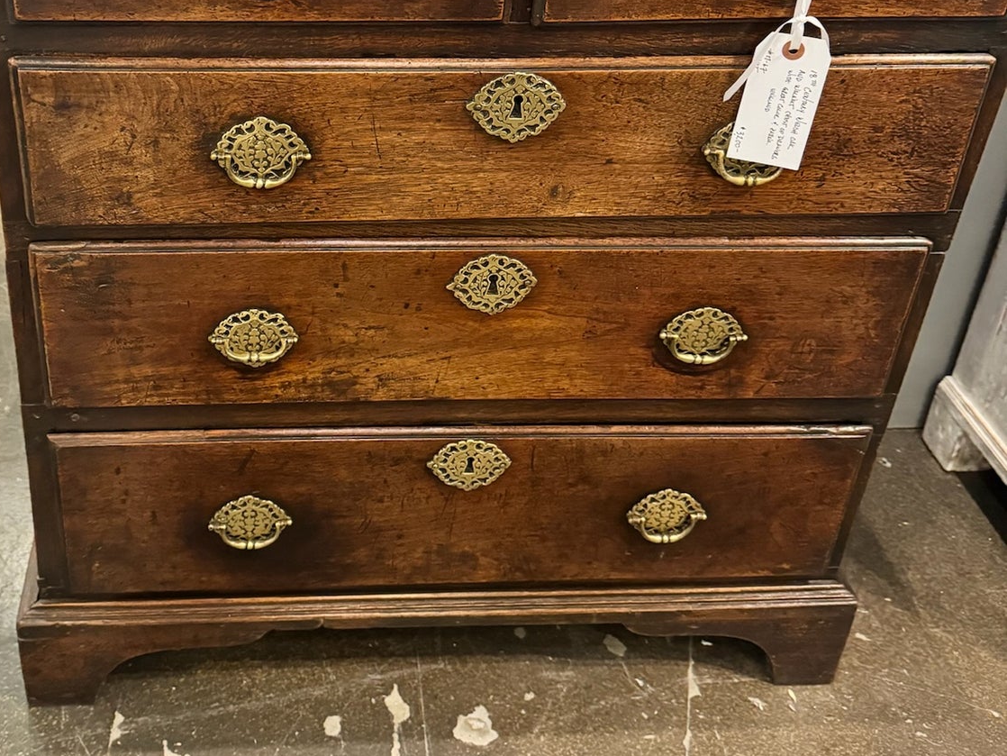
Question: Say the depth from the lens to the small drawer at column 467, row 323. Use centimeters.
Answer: 151.4

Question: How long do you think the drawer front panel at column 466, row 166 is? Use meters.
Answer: 0.802

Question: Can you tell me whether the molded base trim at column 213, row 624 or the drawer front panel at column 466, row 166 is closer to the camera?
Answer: drawer front panel

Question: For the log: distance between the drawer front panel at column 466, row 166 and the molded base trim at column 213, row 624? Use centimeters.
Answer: 56.0

